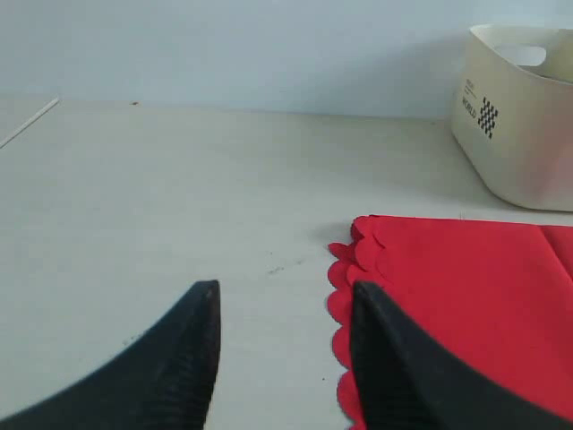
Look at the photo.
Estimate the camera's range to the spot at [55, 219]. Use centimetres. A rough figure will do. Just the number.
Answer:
44
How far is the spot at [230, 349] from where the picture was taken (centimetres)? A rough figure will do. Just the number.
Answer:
32
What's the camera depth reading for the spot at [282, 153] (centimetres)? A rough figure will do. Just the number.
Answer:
57
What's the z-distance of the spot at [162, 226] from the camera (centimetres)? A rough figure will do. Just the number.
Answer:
44
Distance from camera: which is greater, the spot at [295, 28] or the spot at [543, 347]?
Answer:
spot at [295, 28]
